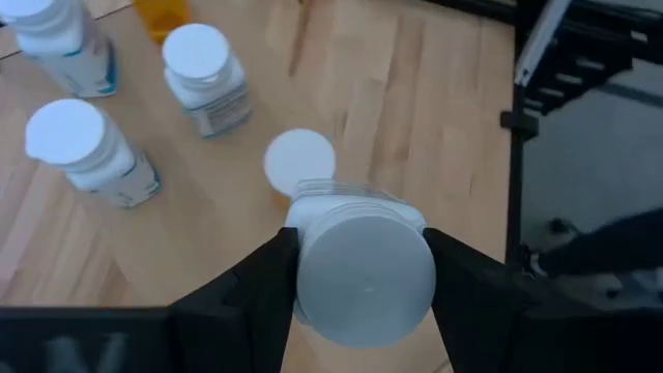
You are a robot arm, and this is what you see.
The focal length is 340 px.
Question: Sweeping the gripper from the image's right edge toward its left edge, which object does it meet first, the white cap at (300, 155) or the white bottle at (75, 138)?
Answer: the white cap

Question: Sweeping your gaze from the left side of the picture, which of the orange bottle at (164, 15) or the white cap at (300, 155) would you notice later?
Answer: the white cap

